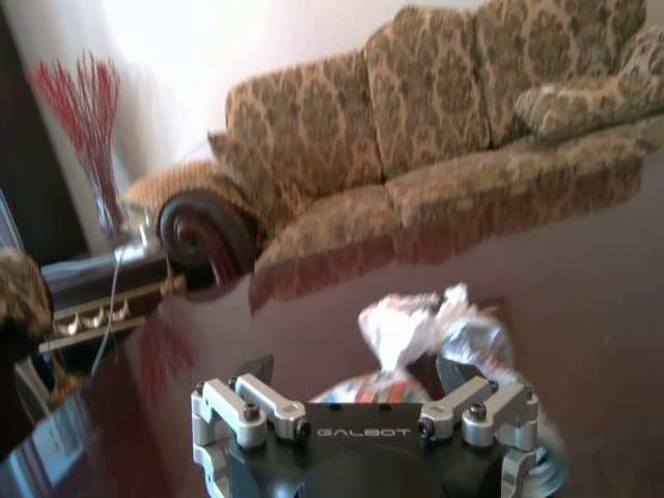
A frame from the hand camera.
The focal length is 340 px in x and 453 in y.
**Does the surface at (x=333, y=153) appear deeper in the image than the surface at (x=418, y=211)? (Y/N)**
Y

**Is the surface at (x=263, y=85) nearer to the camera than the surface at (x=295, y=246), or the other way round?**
That's the surface at (x=295, y=246).

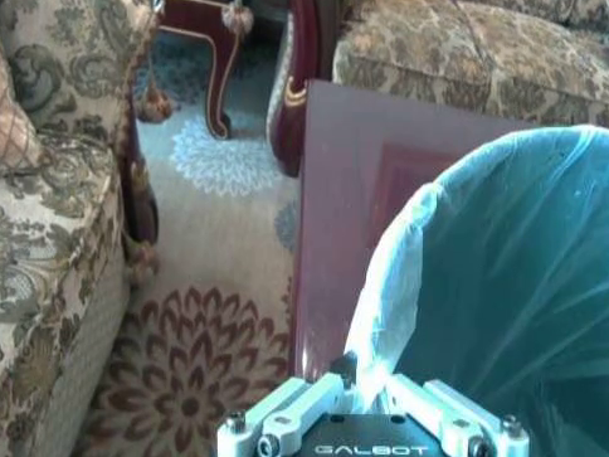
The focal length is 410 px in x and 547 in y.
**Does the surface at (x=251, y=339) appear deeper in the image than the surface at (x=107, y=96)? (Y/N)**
Y

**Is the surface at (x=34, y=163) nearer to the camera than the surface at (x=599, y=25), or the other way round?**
That's the surface at (x=34, y=163).

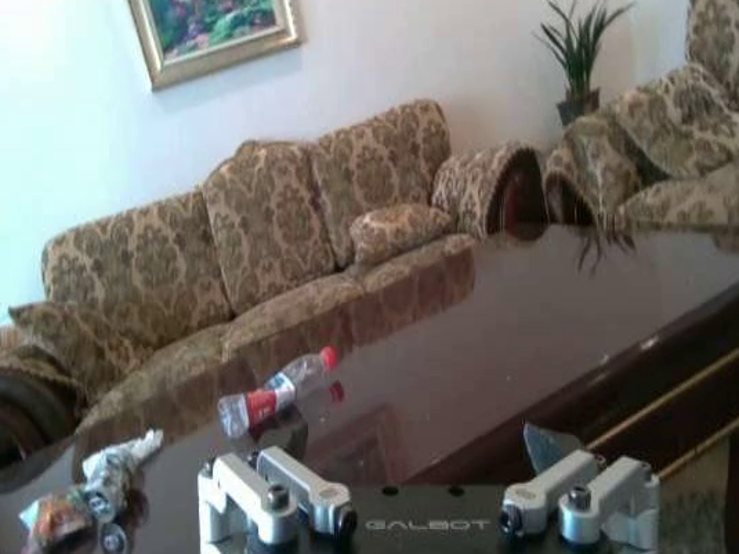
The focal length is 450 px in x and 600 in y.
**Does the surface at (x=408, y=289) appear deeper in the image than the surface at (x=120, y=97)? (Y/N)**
N

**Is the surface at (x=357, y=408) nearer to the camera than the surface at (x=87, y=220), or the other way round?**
That's the surface at (x=357, y=408).

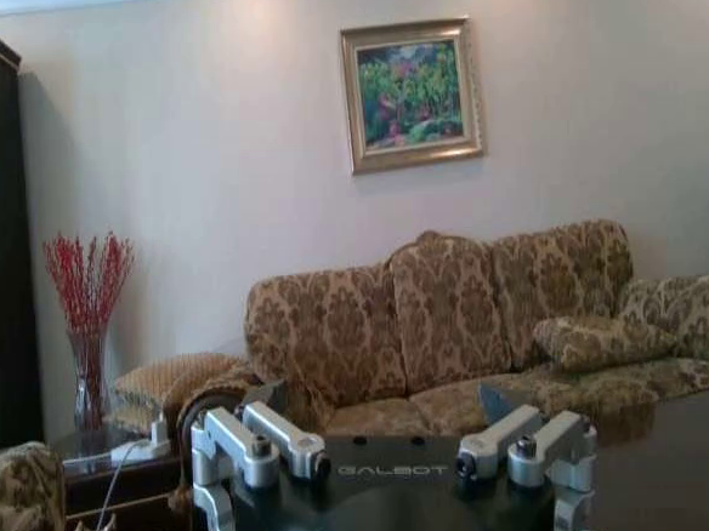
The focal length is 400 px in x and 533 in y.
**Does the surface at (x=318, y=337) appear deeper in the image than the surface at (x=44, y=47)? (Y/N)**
N

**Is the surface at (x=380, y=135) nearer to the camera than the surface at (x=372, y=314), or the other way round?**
That's the surface at (x=372, y=314).

